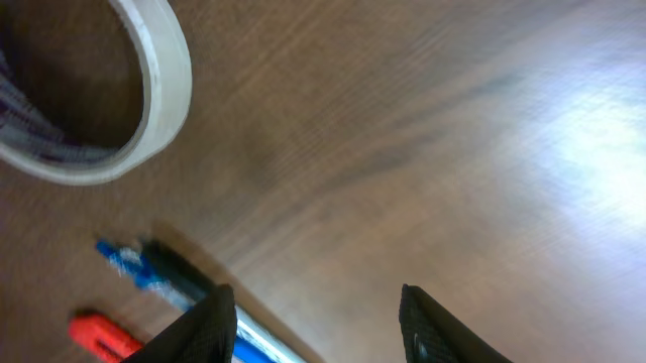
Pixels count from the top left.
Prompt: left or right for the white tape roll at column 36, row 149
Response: left

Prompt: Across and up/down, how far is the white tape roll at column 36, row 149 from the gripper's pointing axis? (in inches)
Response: left: 4.8 inches, up: 1.0 inches

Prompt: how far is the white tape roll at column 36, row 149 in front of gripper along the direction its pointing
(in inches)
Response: about 2.3 inches

